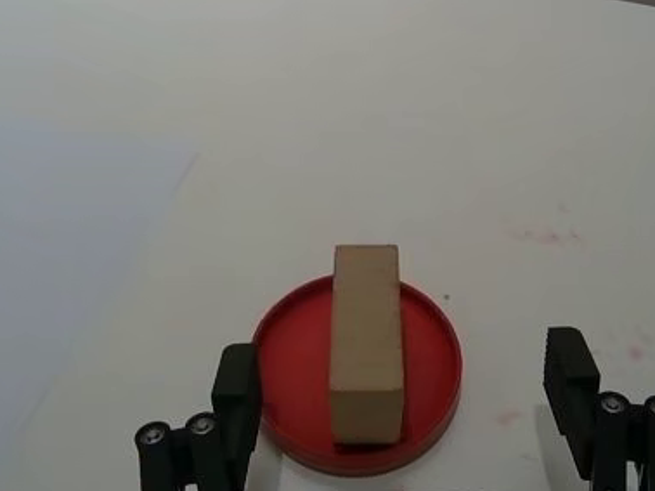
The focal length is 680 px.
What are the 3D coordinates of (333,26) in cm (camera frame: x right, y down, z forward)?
(0.3, -11.1, 33.8)

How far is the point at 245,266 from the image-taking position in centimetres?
24.4

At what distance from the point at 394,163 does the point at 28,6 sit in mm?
217

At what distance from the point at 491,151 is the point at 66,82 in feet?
0.632

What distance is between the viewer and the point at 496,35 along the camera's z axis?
1.086 ft

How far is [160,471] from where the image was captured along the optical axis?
149mm

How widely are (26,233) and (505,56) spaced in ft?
0.731

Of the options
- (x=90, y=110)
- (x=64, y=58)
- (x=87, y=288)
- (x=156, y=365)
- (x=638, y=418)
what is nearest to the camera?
(x=638, y=418)

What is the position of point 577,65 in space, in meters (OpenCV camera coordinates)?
(0.121, -0.087, 0.314)

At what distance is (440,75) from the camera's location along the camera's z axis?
0.311 m

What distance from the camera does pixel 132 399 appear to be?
212mm

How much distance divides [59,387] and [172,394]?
0.113ft

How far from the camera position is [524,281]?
0.771ft

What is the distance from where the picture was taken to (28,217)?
0.263 meters

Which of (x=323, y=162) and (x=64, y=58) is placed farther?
(x=64, y=58)

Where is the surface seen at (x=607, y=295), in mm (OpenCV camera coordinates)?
(96, 17, 229)

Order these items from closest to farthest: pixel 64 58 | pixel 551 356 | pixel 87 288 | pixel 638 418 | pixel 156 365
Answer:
pixel 638 418 → pixel 551 356 → pixel 156 365 → pixel 87 288 → pixel 64 58

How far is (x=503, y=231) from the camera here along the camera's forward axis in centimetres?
25.0

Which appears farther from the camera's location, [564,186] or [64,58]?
[64,58]

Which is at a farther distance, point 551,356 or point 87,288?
point 87,288

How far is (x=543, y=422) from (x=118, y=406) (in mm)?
125

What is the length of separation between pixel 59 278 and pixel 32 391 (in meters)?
0.043

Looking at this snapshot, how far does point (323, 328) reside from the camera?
213 mm
